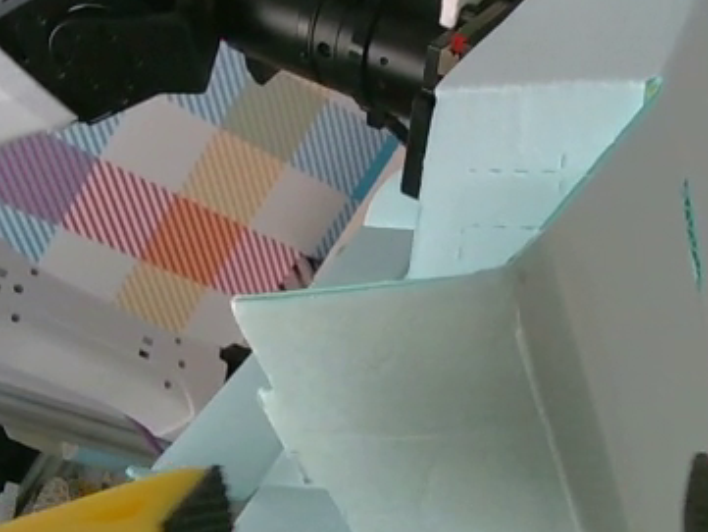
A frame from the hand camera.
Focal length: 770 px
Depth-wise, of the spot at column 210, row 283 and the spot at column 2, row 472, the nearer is the spot at column 210, row 283.
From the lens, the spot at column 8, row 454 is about 147 cm away.
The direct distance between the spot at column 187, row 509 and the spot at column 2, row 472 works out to 157 cm.
